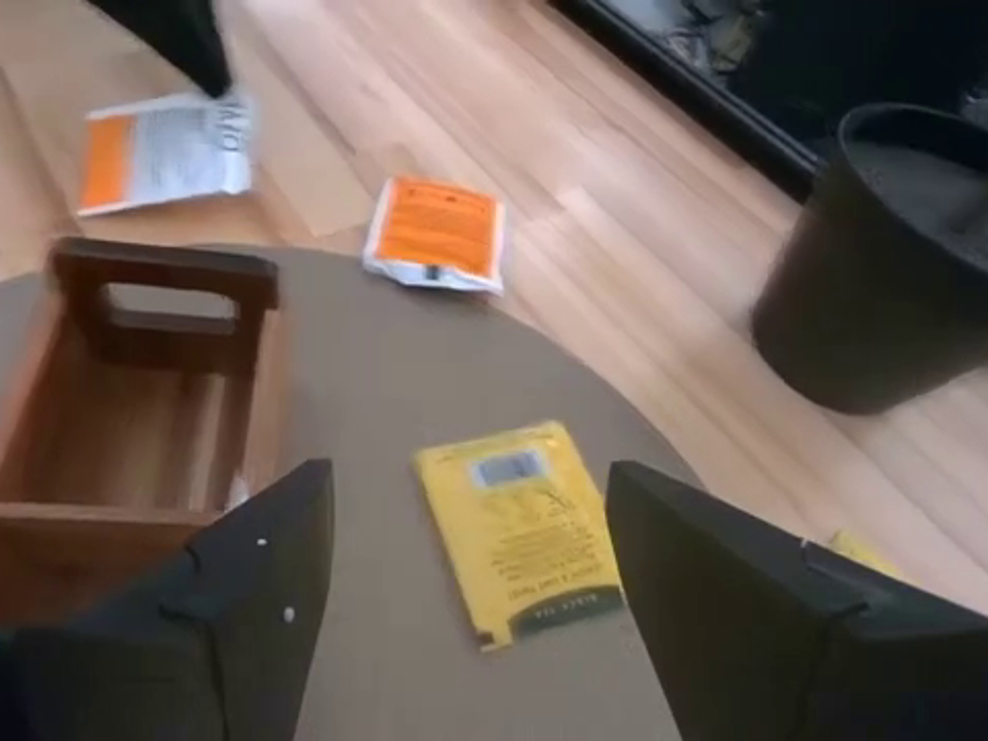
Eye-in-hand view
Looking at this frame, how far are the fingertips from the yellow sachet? 136 millimetres
